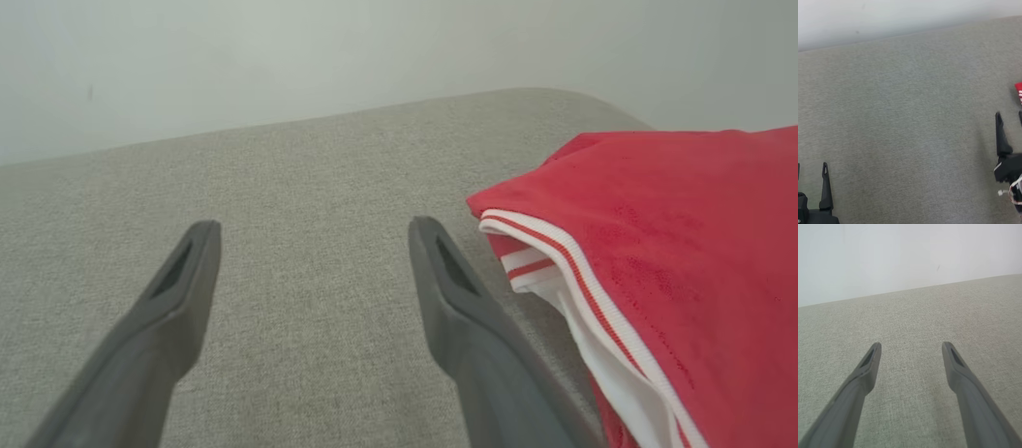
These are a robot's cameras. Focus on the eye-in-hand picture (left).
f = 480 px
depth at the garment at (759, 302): 17 cm
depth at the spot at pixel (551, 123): 38 cm
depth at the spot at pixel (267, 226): 26 cm
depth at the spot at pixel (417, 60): 57 cm
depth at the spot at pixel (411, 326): 21 cm
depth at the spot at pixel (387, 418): 17 cm
